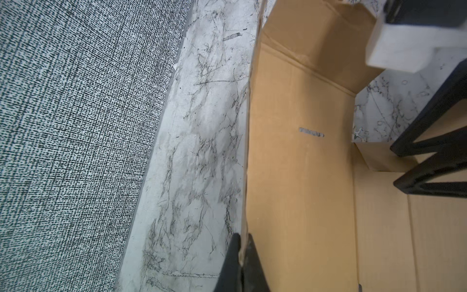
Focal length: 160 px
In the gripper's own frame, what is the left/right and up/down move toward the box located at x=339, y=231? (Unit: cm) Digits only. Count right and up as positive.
[10.4, -5.9]
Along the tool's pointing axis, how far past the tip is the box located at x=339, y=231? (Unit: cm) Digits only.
5.3
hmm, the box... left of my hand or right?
right
